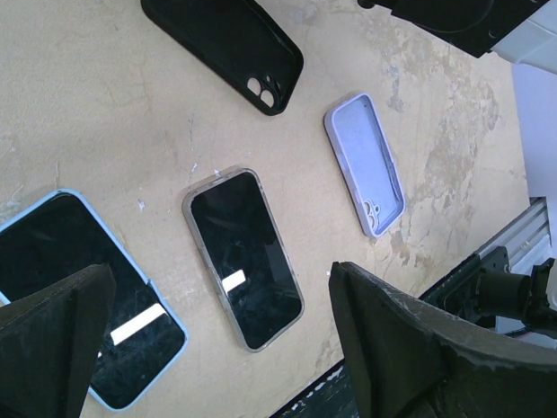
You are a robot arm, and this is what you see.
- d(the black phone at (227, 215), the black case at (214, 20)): 16.2 cm
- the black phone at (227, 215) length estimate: 15.0 cm
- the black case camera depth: 32.0 cm
